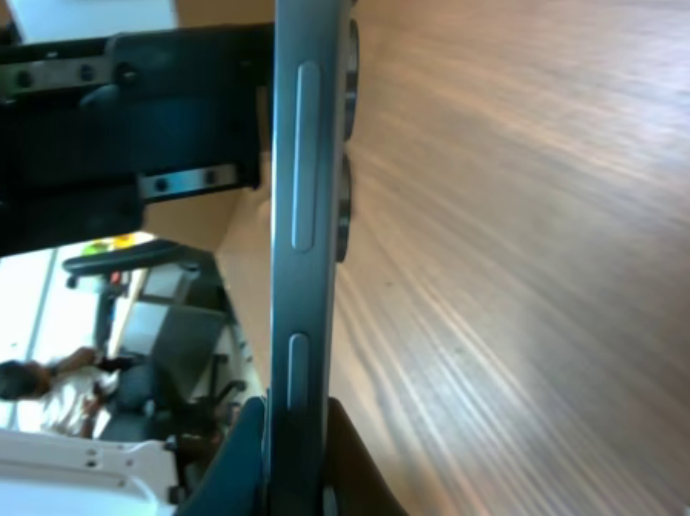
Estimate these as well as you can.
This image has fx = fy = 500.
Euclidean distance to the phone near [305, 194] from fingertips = 5.3 cm
